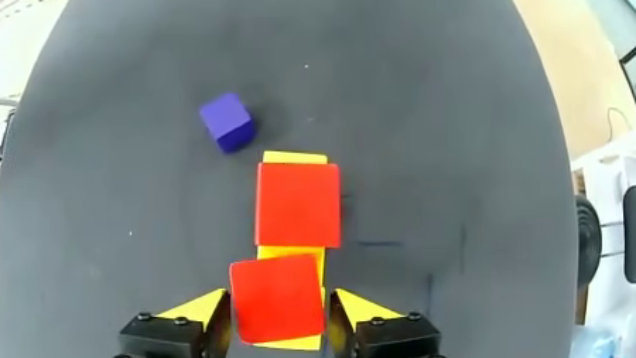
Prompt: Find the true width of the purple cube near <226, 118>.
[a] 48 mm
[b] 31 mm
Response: b

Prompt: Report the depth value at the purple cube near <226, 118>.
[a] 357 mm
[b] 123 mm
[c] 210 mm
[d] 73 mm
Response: c

